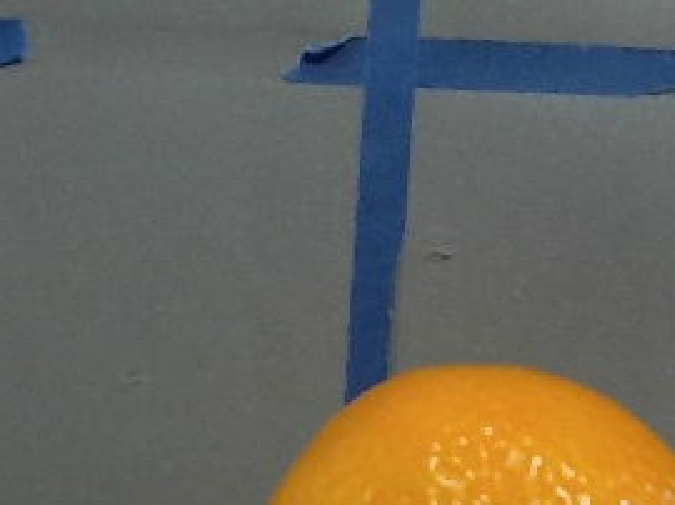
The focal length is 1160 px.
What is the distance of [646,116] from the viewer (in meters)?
0.22

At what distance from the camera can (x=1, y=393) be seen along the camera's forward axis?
8.81 inches

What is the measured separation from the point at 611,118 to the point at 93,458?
11.9 cm

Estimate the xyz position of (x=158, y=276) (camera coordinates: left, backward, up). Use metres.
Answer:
(0.034, -0.224, -0.005)

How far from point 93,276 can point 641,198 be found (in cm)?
10.6

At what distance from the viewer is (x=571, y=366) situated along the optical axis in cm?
21.7

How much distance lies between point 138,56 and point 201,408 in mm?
70

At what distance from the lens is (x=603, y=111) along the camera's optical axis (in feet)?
0.73

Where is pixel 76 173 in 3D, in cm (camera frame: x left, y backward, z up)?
(5.1, -22.7, 1.5)

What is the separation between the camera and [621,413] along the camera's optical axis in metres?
0.18

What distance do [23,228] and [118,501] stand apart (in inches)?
2.19

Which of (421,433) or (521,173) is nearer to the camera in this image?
(421,433)

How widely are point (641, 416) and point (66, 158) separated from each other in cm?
12.1

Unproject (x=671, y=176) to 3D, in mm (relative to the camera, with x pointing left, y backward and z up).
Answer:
(-64, -220, 15)

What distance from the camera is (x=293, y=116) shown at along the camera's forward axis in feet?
0.74

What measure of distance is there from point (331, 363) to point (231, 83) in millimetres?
58

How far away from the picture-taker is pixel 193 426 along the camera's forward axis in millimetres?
220

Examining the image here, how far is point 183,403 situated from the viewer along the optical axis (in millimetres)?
221

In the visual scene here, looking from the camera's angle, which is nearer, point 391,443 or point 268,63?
point 391,443

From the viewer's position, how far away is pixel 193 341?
0.729 feet
